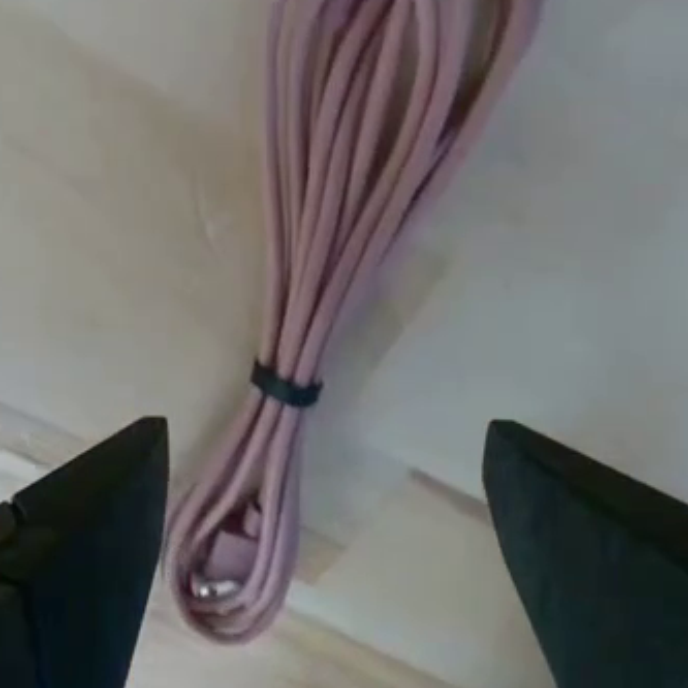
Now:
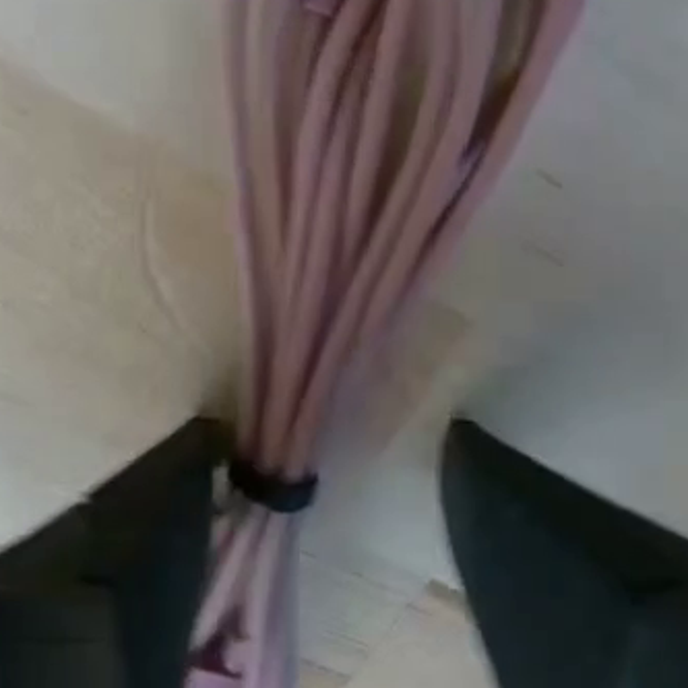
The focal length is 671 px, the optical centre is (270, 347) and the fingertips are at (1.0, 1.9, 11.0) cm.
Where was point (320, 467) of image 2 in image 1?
[325, 375]
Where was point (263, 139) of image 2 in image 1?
[289, 120]
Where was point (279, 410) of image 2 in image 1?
[293, 331]
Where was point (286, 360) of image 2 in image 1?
[299, 292]
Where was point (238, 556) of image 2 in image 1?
[256, 444]
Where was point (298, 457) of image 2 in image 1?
[307, 367]
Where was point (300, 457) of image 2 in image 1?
[309, 367]
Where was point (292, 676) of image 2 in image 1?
[295, 541]
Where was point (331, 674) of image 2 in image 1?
[330, 544]
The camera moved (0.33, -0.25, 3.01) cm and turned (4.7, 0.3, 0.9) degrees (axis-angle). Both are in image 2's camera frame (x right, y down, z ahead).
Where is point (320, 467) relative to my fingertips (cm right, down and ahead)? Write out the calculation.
In image 1: (325, 375)
Lens distortion: small
Without the rotation = (325, 375) rotated by (-4.7, -0.3, -0.9) degrees = (323, 430)
Shift in y = 430 − 467 = -37 px
Pixels from centre = 430 − 347 = 83 px
Depth = (focal length × move down − pixels from centre × move ahead) ÷ shift = (671 × (-0.25) − 83 × 3.01) ÷ (-37) = (-167.75 − 249.83) ÷ (-37) = -417.58 ÷ (-37) = 11.3 cm
Right of the camera = (x − centre x) × depth ÷ focal length = (320 − 270) × 11.3 ÷ 671 = 0.8 cm
Down from the camera = (y − centre y) × depth ÷ focal length = (467 − 347) × 11.3 ÷ 671 = 2.0 cm
Offset = (right, down, depth) − fingertips = (0.8, 2.0, 11.3) − (1.0, 1.9, 11.0) = (-0.2, 0.1, 0.3) cm
Would the fingertips close on that exact spot? yes
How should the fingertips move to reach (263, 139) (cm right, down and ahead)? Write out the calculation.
In image 1: (289, 120)
Lens distortion: small
Without the rotation = (289, 120) rotated by (-4.7, -0.3, -0.9) degrees = (282, 180)
Shift in y = 180 − 139 = 41 px
Pixels from centre = 180 − 347 = -167 px
Depth = (focal length × move down − pixels from centre × move ahead) ÷ shift = (671 × (-0.25) − (-167) × 3.01) ÷ 41 = (-167.75 − (-502.67)) ÷ 41 = 334.92 ÷ 41 = 8.2 cm
Right of the camera = (x − centre x) × depth ÷ focal length = (263 − 270) × 8.2 ÷ 671 = -0.1 cm
Down from the camera = (y − centre y) × depth ÷ focal length = (139 − 347) × 8.2 ÷ 671 = -2.5 cm
Offset = (right, down, depth) − fingertips = (-0.1, -2.5, 8.2) − (1.0, 1.9, 11.0) = (-1.1, -4.4, -2.8) cm
Would the fingertips close on that exact spot? no
